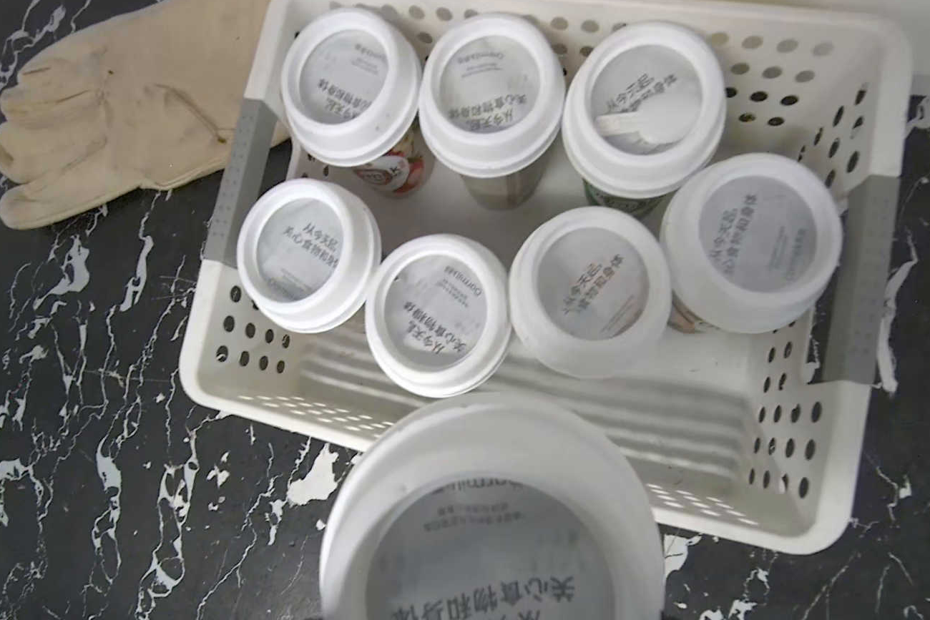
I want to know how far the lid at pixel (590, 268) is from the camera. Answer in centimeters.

22 centimeters

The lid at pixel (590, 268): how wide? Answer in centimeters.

7 centimeters

